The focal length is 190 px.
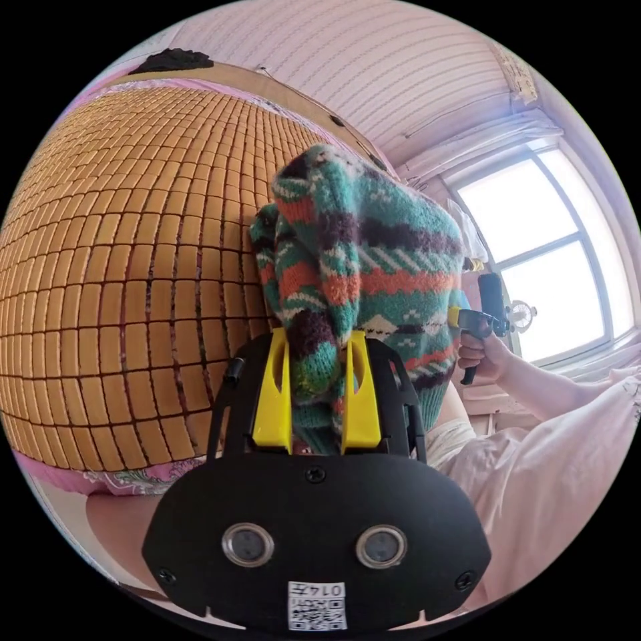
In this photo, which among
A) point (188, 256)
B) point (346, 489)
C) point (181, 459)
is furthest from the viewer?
point (188, 256)

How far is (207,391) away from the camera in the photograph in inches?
6.17

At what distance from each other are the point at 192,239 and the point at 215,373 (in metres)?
0.158

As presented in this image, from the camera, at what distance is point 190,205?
0.584ft

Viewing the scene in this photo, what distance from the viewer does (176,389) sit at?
138 mm

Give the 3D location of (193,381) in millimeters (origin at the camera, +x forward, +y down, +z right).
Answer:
(151, 53, -125)

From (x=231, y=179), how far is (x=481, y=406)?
7.280 feet

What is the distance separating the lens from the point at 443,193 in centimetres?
162.4

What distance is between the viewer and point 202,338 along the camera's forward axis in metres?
0.167

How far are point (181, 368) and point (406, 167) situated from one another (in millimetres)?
2748

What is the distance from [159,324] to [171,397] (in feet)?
0.232

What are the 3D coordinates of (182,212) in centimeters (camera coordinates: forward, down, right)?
(17.0, -14.4, -17.9)

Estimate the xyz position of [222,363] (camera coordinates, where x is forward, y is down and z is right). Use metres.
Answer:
(0.174, 0.038, -0.104)

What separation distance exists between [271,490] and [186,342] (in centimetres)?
16.9

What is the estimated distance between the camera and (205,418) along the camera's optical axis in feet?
0.486

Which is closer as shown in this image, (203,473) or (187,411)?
(203,473)

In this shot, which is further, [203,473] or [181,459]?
[181,459]

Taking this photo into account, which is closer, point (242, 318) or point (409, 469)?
point (409, 469)

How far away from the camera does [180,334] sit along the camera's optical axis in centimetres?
15.3

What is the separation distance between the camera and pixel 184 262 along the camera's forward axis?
6.58 inches

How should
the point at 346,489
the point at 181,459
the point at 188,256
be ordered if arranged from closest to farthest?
1. the point at 346,489
2. the point at 181,459
3. the point at 188,256

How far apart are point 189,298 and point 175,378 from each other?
3.20 inches

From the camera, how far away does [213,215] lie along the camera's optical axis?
0.199m
